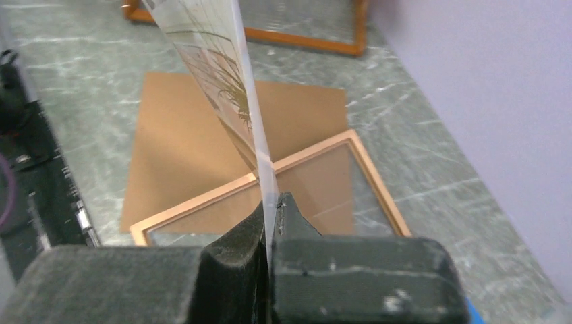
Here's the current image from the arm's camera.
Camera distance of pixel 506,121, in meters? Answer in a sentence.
The camera sees pixel 506,121 at a depth of 0.530m.
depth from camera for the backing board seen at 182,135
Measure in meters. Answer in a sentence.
The distance from the camera to the backing board seen at 182,135 is 0.543m.
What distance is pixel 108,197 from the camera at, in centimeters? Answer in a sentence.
The z-distance from the camera to pixel 108,197 is 49.5cm.
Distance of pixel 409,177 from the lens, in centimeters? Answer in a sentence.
The estimated depth of pixel 409,177 from the camera is 60.2cm.
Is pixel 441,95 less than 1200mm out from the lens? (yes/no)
Yes
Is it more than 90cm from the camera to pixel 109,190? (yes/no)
No
